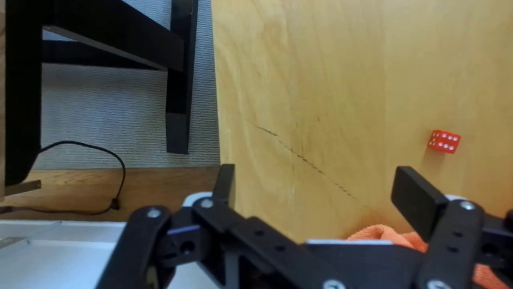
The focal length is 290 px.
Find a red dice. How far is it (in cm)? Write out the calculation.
Location: (445, 141)
Opposite edges: (441, 151), (447, 131)
Apparent size = sqrt((447 - 441)**2 + (151 - 131)**2) = 21 px
Real size ~ 1.7 cm
Distance = focal length * real size / apparent size = 290 * 1.7 / 21 = 23.5 cm
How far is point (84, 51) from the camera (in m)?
1.045
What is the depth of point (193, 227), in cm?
11.1
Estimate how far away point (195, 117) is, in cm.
107.4
